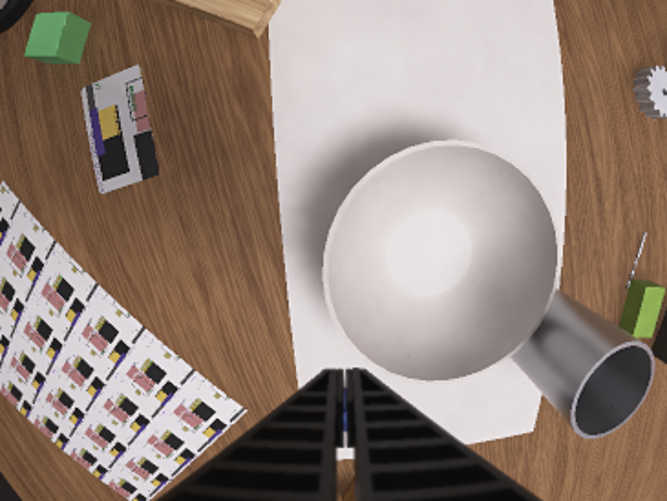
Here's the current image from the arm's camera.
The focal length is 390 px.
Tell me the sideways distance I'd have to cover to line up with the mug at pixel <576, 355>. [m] 0.138 m to the right
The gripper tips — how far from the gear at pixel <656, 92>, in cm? 34.3 cm
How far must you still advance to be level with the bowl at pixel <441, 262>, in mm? 160 mm
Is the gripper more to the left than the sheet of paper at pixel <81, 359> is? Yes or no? No
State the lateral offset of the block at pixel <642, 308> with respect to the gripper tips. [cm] 26.9 cm to the right
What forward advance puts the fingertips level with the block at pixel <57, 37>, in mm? 115 mm
